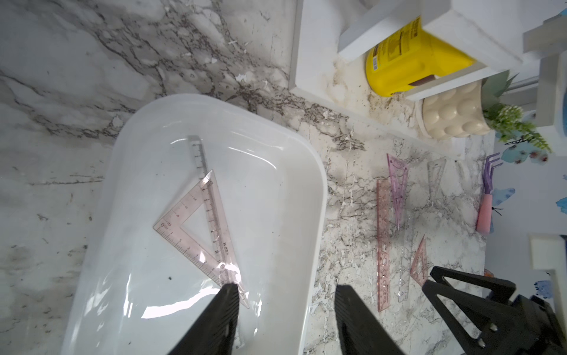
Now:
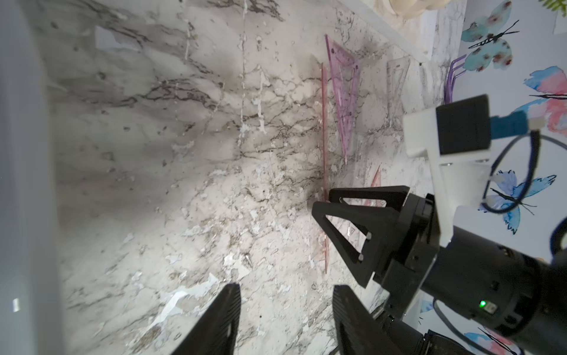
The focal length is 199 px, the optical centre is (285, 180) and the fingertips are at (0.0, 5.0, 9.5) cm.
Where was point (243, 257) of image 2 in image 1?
[334, 278]
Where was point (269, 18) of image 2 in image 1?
[359, 150]
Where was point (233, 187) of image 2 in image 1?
[335, 234]
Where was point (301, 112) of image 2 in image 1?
[371, 196]
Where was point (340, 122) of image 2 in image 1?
[394, 202]
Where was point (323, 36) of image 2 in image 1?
[385, 154]
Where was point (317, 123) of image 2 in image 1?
[380, 202]
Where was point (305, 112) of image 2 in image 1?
[374, 196]
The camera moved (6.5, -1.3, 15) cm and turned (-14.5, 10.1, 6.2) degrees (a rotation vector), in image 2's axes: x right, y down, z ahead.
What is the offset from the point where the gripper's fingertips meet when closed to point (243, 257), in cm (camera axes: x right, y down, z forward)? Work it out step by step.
In image 1: (334, 278)
Lens distortion: small
With the camera's turn undone = (334, 278) rotated by (14.5, -10.1, -6.2) degrees = (302, 216)
Parallax in x = 302 - 243 = 59 px
Pixels from centre = 302 - 285 = 17 px
Depth = (focal length · move right - pixels from centre · move ahead) / parallax = (199 · 6.5 - 17 · 15) / 59 = (1293.5 - 255) / 59 = 1038.5 / 59 = 17.6 cm
Right of the camera ≈ -3.7 cm
Down from the camera ≈ 6.3 cm
From the fingertips = (right, down, depth) - fingertips = (-3.7, 6.3, 17.6) - (0.0, 5.0, 9.5) = (-3.7, 1.3, 8.1) cm
Between the fingers? no
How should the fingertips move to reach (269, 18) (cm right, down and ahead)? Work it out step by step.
In image 1: (359, 150)
Lens distortion: small, but non-square pixels can throw off triangulation
Estimated depth ≈ 15.7 cm
Right of the camera ≈ -1.3 cm
Down from the camera ≈ -12.0 cm
From the fingertips = (right, down, depth) - fingertips = (-1.3, -12.0, 15.7) - (0.0, 5.0, 9.5) = (-1.3, -17.0, 6.2) cm
Between the fingers? no
